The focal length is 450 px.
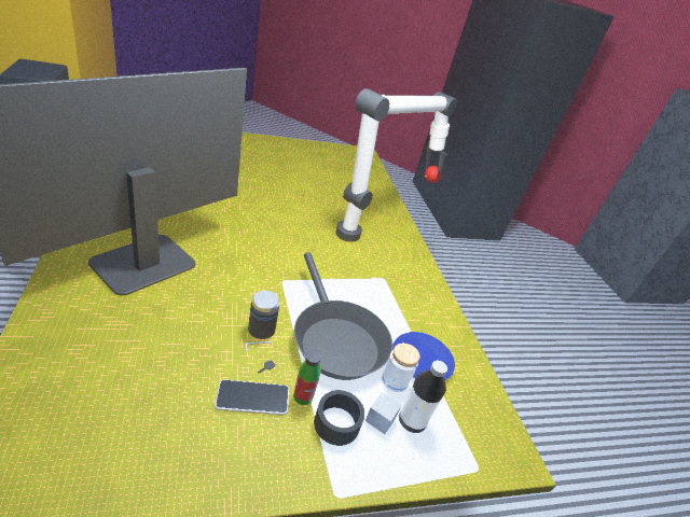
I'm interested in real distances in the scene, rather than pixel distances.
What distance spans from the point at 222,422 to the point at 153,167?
1.950ft

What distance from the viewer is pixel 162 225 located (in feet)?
4.377

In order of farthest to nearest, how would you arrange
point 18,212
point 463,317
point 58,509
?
point 463,317, point 18,212, point 58,509

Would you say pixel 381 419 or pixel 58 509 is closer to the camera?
pixel 58 509

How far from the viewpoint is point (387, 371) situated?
1.011m

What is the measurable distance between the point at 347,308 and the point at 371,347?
120 millimetres

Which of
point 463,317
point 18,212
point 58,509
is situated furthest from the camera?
point 463,317

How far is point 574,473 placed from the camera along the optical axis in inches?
66.57

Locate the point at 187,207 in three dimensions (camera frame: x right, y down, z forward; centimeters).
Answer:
(-41.5, -13.5, 119.0)

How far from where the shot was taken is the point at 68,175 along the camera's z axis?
0.913 m

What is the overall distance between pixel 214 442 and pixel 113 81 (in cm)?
72.1

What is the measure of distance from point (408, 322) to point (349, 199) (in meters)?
0.424

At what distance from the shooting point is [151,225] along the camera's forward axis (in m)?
1.102

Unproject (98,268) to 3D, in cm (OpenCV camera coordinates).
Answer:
(-61.4, 2.6, 112.9)

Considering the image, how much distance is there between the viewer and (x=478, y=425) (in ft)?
3.294

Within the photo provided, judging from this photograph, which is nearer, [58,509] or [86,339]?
[58,509]

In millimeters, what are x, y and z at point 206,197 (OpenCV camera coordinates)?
(-374, -164, 1223)

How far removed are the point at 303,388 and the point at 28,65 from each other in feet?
4.510

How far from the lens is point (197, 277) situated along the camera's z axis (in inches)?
46.95

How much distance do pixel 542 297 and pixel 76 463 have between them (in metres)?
2.378

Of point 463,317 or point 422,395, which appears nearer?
point 422,395

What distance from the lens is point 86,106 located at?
86.9 cm

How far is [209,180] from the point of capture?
1.199m
